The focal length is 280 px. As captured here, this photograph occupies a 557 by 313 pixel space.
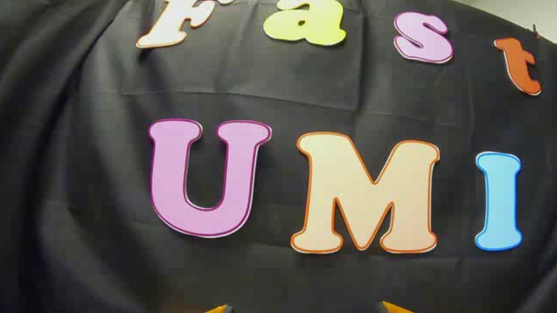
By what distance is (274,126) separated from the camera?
627 millimetres

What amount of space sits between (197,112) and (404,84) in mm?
527

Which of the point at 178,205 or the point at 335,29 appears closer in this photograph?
the point at 178,205

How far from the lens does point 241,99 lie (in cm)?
66.1

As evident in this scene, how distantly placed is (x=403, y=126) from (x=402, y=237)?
292 mm

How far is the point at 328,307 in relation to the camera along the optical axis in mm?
521

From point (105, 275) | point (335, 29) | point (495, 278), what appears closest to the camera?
point (495, 278)

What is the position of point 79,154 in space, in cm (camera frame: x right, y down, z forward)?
(-58.1, -3.0, 65.5)

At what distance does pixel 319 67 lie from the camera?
2.233 feet

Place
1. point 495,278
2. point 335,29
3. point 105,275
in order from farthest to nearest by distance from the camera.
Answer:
point 335,29
point 105,275
point 495,278

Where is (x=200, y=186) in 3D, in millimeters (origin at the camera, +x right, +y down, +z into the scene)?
(-178, 73, 609)

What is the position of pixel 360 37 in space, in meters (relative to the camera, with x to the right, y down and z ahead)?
(0.222, -0.397, 0.708)

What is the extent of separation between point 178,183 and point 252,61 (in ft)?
1.317

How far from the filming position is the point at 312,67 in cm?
68.2

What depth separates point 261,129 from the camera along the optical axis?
0.613 m

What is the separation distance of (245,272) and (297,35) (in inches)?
28.39

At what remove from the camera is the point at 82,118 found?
0.683m

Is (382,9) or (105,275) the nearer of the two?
(105,275)

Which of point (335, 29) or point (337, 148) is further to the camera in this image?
point (335, 29)

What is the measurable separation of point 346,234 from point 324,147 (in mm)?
219

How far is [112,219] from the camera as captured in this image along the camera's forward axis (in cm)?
61.0

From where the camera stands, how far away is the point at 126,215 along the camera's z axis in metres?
0.607

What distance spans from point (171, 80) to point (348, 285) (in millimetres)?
739
